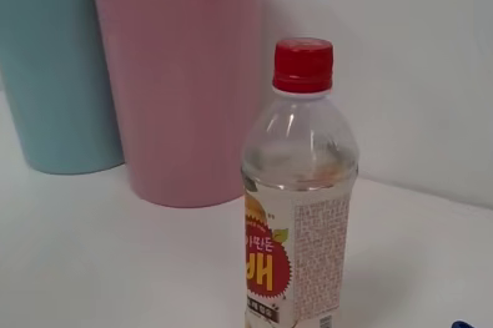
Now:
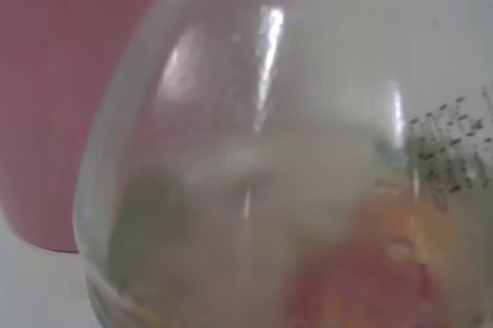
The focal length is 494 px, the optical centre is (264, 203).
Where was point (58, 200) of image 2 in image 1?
[169, 173]
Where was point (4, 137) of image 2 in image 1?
[146, 136]
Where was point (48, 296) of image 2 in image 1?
[161, 226]
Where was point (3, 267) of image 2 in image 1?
[132, 211]
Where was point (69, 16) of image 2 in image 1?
[194, 76]
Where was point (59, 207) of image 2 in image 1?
[169, 178]
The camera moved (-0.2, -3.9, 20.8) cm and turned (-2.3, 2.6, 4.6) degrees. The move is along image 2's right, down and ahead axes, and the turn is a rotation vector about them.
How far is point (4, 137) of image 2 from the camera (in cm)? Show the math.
In image 1: (146, 136)
Lens distortion: small
With the camera's turn undone = (146, 136) rotated by (2.3, -2.6, -4.6) degrees = (115, 126)
Parallax in x = 115 − 4 = 111 px
Pixels from centre = 115 − 264 = -149 px
Depth = (focal length × move right − pixels from centre × move ahead) ÷ parallax = (494 × (-0.2) − (-149) × 20.8) ÷ 111 = (-98.8 − (-3099.2)) ÷ 111 = 3000.4 ÷ 111 = 27.0 cm
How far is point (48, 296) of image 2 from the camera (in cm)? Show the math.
In image 1: (161, 226)
Lens distortion: small
With the camera's turn undone = (161, 226) rotated by (2.3, -2.6, -4.6) degrees = (139, 215)
Parallax in x = 139 − 48 = 91 px
Pixels from centre = 139 − 264 = -125 px
Depth = (focal length × move right − pixels from centre × move ahead) ÷ parallax = (494 × (-0.2) − (-125) × 20.8) ÷ 91 = (-98.8 − (-2600)) ÷ 91 = 2501.2 ÷ 91 = 27.5 cm
